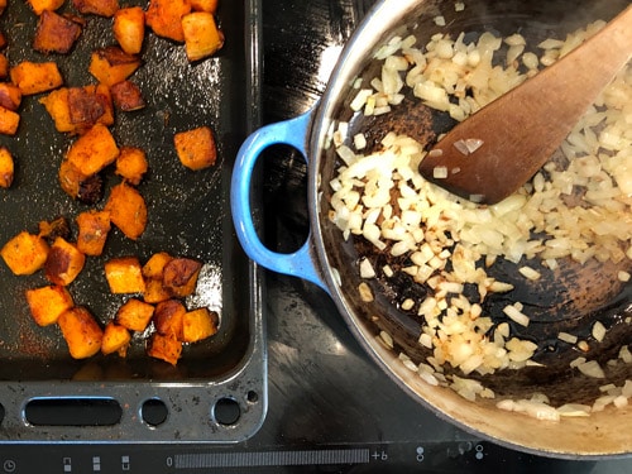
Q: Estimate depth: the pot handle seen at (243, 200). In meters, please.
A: 0.654 m
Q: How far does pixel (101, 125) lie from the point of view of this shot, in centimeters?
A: 75.4 cm
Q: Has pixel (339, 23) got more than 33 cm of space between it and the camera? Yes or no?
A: Yes
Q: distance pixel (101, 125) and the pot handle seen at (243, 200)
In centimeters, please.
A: 15.3 cm
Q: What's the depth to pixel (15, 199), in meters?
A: 0.770 m
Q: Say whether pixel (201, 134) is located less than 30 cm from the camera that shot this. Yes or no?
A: No
